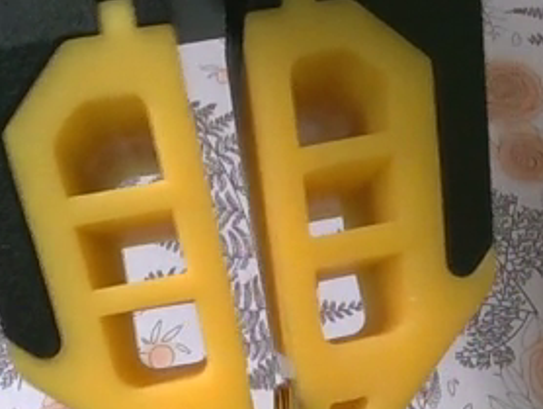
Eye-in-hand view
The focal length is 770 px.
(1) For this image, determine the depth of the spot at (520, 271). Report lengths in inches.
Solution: Roughly 12.7 inches
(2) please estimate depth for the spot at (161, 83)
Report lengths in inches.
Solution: Roughly 3.3 inches
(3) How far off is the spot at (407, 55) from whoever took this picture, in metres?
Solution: Roughly 0.085 metres
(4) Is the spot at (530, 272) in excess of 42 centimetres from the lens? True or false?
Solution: False
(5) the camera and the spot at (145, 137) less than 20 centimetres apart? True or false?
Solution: True
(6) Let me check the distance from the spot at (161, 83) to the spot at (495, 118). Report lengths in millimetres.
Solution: Roughly 311 millimetres
